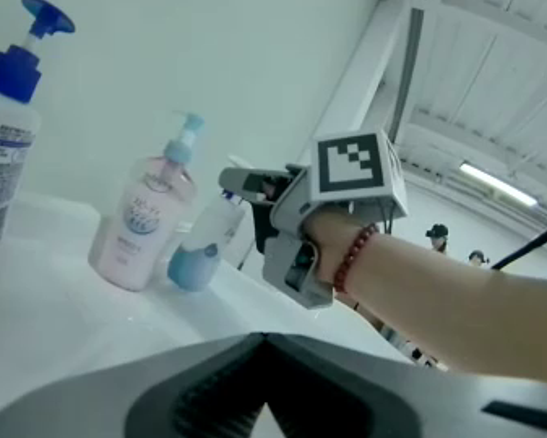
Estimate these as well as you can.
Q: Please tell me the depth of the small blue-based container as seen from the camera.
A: 27.8 centimeters
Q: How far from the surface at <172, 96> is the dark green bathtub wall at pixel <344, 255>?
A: No dark green bathtub wall in view, so I can't say.
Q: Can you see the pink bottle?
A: yep
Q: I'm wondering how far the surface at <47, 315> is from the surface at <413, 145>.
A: 406.0 centimeters
